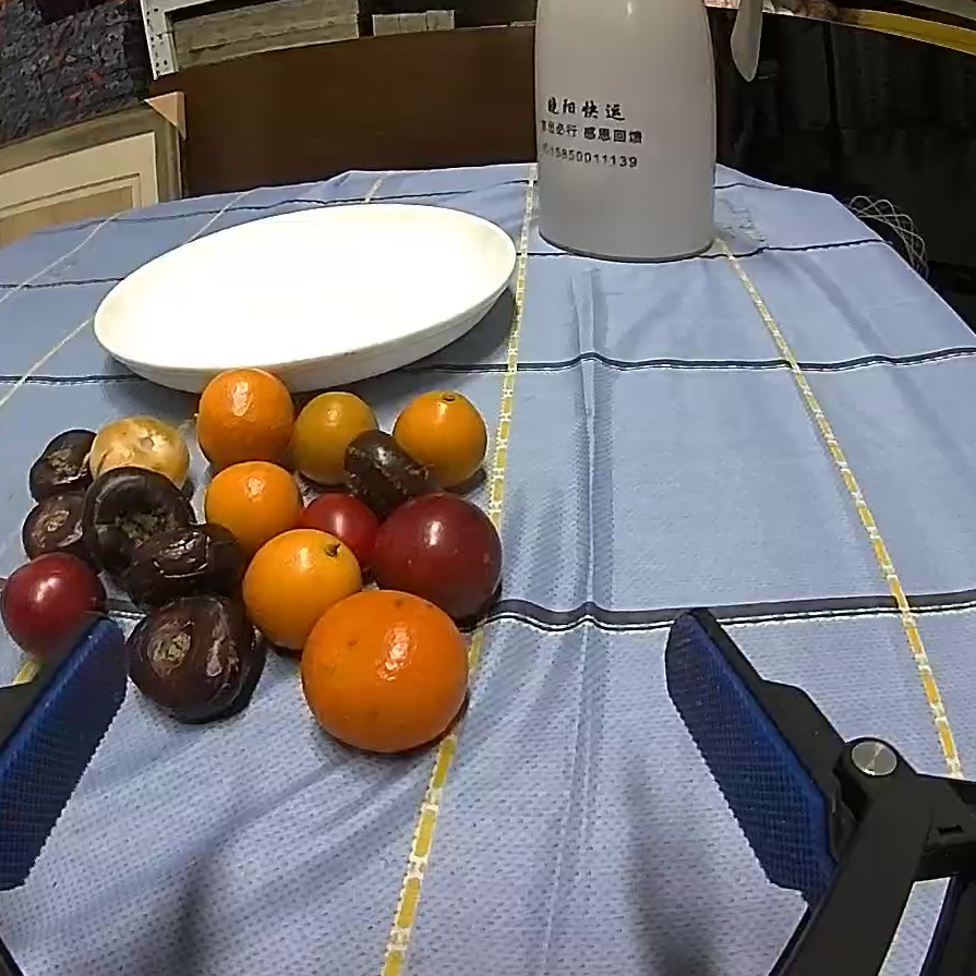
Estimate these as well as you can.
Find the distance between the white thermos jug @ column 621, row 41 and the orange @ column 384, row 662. About 40.4 cm
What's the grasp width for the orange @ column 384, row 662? About 4.4 cm
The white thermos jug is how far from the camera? About 37.1 cm
